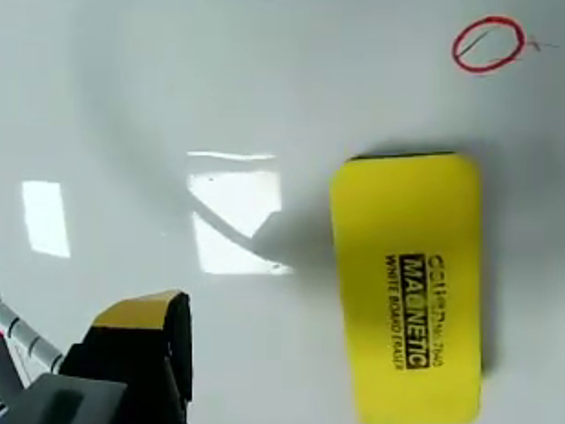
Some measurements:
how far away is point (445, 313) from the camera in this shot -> ~120 mm
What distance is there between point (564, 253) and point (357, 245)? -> ~89 mm
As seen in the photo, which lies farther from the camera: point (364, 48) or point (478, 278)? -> Point (364, 48)
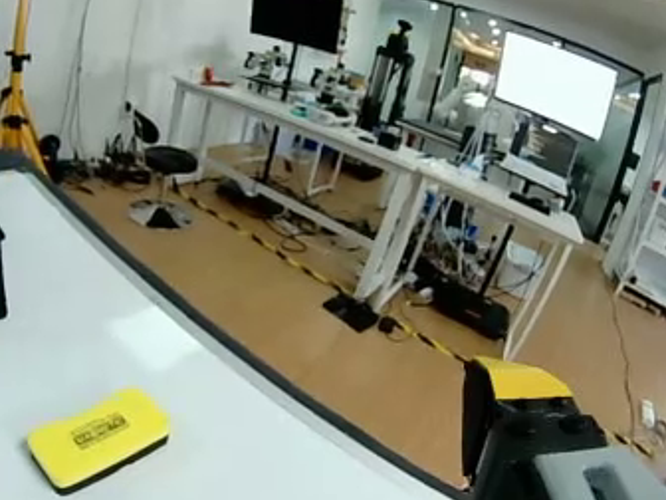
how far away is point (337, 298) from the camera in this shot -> ~2062 mm
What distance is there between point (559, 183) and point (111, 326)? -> ~2025 mm
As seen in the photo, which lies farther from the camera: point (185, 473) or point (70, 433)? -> Point (185, 473)
